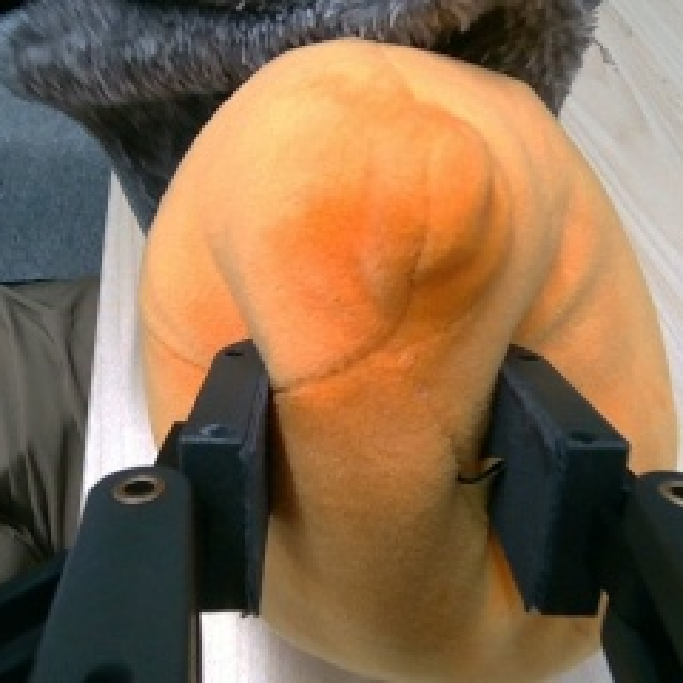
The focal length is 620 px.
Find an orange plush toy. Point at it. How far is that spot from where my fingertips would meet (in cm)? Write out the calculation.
Where the fingertips would meet: at (361, 377), depth: about 11.2 cm
Orange plush toy: at (385, 234), depth: about 7.8 cm
Ahead = object depth - fingertip depth = 7.8 - 11.2 = -3.4 cm
Right of the fingertips: about 0.0 cm
Down from the fingertips: about -2.0 cm
Distance = sqrt(ahead^2 + right^2 + down^2) = sqrt((-3.4)^2 + 0.0^2 + (-2.0)^2) = 3.9 cm
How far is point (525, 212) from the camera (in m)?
0.09
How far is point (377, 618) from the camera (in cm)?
9.3
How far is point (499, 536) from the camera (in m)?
0.09
